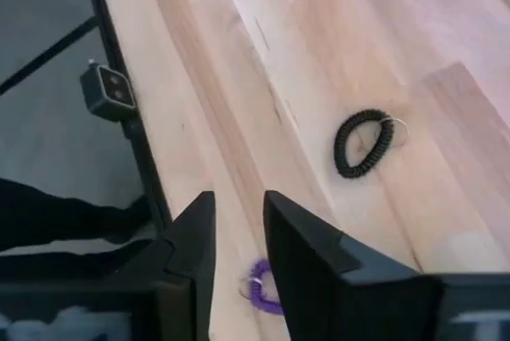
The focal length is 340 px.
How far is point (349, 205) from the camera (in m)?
0.268
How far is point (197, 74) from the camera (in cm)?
34.7
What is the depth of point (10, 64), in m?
1.836
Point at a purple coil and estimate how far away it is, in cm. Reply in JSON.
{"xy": [270, 306], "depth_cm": 27.3}
